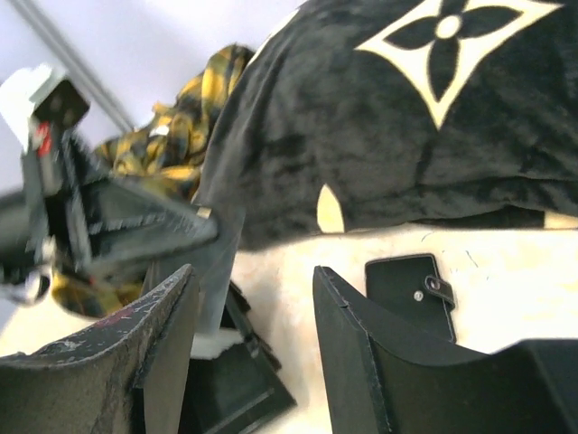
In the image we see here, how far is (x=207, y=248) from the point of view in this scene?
0.830 ft

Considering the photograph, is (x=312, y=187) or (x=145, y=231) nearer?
(x=145, y=231)

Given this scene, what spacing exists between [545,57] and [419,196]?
164 mm

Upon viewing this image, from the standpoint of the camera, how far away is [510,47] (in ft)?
1.083

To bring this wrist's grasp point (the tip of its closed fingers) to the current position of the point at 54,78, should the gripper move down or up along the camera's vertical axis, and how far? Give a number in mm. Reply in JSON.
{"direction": "up", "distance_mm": 121}

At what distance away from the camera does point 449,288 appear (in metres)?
0.391

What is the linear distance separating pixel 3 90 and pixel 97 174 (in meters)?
0.091

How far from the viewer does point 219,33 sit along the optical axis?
720 mm

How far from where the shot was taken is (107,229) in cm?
23.7

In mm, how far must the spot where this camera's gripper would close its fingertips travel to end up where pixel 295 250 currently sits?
372

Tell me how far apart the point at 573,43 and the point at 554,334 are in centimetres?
24.2

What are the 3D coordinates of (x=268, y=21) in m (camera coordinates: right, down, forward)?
(-0.036, -0.342, 0.681)

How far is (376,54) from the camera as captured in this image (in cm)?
37.7

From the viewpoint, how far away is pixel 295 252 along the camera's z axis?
518 mm

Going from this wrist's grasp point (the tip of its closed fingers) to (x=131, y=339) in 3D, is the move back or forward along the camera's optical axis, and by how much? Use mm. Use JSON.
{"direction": "back", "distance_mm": 70}

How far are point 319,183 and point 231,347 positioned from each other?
0.218 meters

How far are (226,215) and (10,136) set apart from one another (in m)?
0.685

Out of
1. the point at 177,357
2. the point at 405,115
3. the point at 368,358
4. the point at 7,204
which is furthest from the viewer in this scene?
the point at 405,115

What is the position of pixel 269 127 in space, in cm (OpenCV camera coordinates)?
(-2.3, -10.3, 44.8)

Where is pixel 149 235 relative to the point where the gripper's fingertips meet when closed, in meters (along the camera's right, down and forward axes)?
(-0.077, -0.010, 0.097)

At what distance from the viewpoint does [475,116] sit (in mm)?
350

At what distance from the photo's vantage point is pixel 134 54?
80.0 centimetres

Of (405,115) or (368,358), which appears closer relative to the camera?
(368,358)

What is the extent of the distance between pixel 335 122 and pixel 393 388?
1.209 feet

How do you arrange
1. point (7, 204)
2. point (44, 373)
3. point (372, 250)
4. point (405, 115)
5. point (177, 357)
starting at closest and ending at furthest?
point (44, 373)
point (177, 357)
point (7, 204)
point (405, 115)
point (372, 250)

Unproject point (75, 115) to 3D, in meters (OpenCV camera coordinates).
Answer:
(-0.165, -0.079, 0.292)

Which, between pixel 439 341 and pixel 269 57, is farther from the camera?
pixel 269 57
